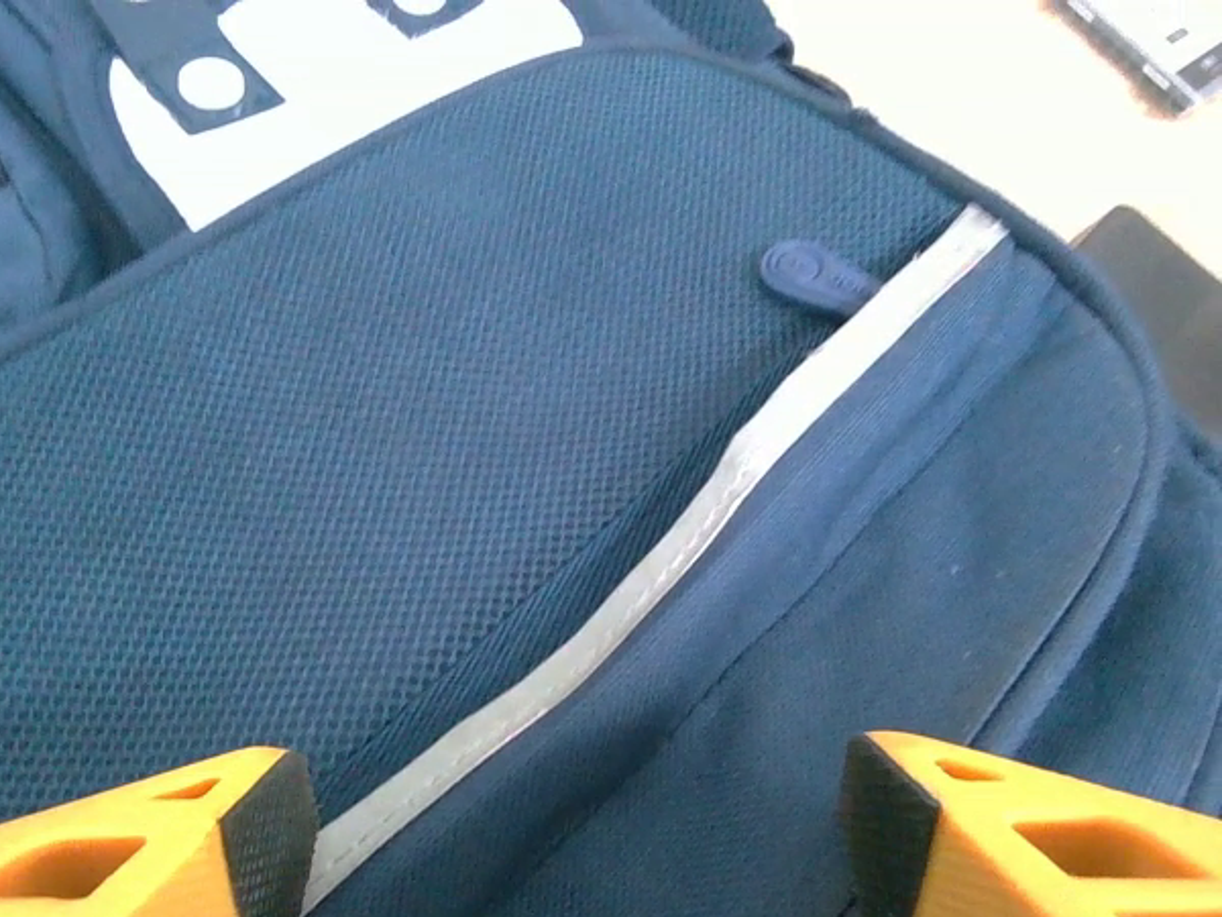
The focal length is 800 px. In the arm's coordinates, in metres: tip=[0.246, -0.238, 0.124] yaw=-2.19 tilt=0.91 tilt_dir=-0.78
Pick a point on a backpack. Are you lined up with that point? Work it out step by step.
Backpack: pixel (489, 428)
Going straight down, the gripper lands at: (537, 801)
Error right in the image ~ -0.009 m
Error up in the image ~ 0.063 m
Image right, in the arm's axes = (cos(yaw), sin(yaw)) = (cos(-2.19), sin(-2.19)) = (-0.580, -0.814)
Image up, in the arm's axes = (-sin(yaw), cos(yaw)) = (0.814, -0.580)
Move = error right * image right + error up * image up = -0.009 * (-0.580, -0.814) + 0.063 * (0.814, -0.580) = (0.057, -0.029) m
New position = tip + move = (0.246, -0.238) + (0.057, -0.029) = (0.303, -0.267) m
Length of the move = sqrt(0.057**2 + (-0.029)**2) = 0.064 m
Lined up (within 0.02 m)? 0.064 >= 0.02, so no
